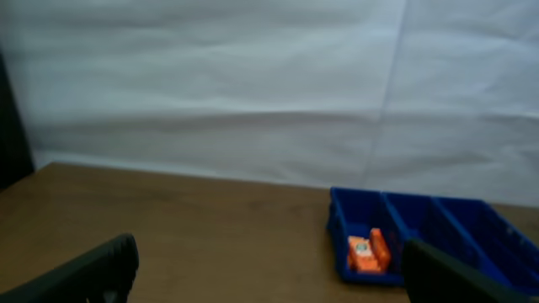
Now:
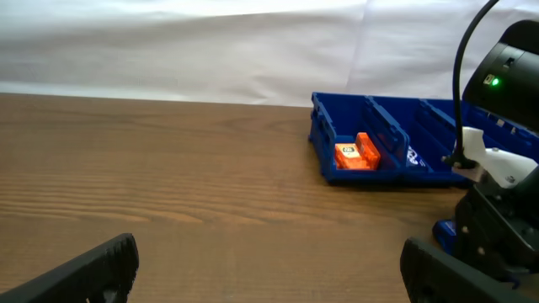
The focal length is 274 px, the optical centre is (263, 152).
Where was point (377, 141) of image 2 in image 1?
[389, 240]
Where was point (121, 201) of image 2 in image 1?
[163, 289]
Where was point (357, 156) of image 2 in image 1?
[369, 254]
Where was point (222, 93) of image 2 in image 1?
[250, 172]
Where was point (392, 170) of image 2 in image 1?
[400, 274]
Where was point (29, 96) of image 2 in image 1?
[86, 166]
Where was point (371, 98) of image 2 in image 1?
[385, 196]
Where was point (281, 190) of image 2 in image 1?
[300, 285]
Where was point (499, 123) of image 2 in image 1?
[509, 231]
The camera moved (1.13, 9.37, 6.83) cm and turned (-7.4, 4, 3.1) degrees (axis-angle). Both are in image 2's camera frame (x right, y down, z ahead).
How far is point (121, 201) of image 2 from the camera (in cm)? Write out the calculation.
Same point in image 1: (163, 289)
Lens distortion: small
With the camera's turn undone = (163, 289) rotated by (7.4, -4, -3.1) degrees = (153, 256)
Disparity in y = 256 - 201 = 55 px
Pixels from centre = 256 - 152 = 104 px
Depth = (focal length * move down - pixels from centre * move ahead) / disparity = (274 * 9.37 - 104 * 6.83) / 55 = (2567.38 - 710.32) / 55 = 1857.06 / 55 = 33.8 cm
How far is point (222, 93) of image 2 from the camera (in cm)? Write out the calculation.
Same point in image 1: (250, 172)
Lens distortion: small
With the camera's turn undone = (250, 172) rotated by (7.4, -4, -3.1) degrees = (231, 138)
Disparity in y = 138 - 93 = 45 px
Pixels from centre = 138 - 152 = -14 px
Depth = (focal length * move down - pixels from centre * move ahead) / disparity = (274 * 9.37 - (-14) * 6.83) / 45 = (2567.38 - (-95.62)) / 45 = 2663 / 45 = 59.2 cm
